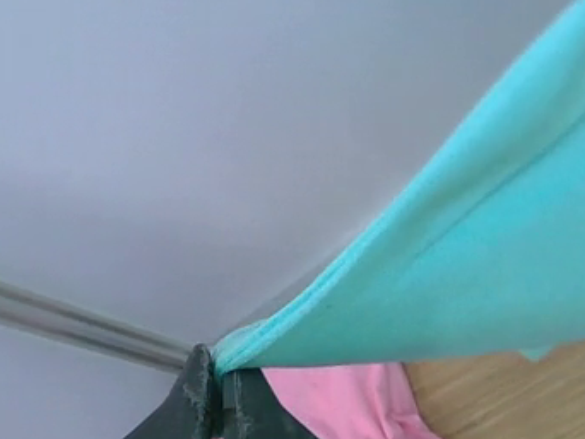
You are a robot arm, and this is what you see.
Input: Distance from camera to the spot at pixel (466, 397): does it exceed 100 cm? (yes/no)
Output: no
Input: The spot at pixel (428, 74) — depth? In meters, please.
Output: 0.614
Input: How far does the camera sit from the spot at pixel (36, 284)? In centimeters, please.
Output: 65.3
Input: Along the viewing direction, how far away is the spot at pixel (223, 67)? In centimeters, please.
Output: 54.1
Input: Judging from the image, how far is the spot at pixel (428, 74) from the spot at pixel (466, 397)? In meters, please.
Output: 0.288
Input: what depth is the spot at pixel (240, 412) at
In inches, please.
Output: 3.9
